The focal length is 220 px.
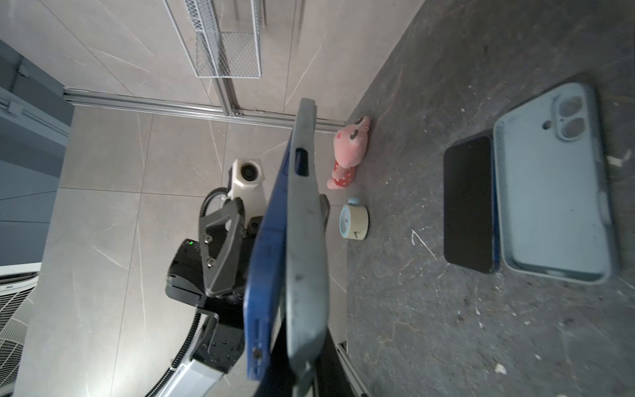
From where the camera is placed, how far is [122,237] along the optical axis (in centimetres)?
70.8

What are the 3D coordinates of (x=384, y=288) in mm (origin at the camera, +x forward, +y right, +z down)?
(470, 171, 178)

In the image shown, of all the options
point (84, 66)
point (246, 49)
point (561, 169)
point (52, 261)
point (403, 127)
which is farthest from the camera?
point (52, 261)

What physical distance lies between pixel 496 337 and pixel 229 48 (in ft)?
1.988

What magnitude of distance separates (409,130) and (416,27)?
176mm

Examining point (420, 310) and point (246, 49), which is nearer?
point (420, 310)

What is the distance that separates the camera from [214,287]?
184 millimetres

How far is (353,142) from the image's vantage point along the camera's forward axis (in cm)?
55.3

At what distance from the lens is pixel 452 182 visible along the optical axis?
0.295m

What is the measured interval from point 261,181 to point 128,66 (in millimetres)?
642

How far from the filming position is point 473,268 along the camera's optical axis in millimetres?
261

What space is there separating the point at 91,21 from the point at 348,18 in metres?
0.555

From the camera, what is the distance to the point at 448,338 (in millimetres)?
299

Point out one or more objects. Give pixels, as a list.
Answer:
- case [306,241]
- phone [268,257]

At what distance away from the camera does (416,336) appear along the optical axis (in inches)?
14.26

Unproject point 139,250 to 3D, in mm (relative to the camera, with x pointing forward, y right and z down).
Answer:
(708, -524, 153)

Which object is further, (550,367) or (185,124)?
(185,124)

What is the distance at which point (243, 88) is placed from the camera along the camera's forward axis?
69.5 centimetres
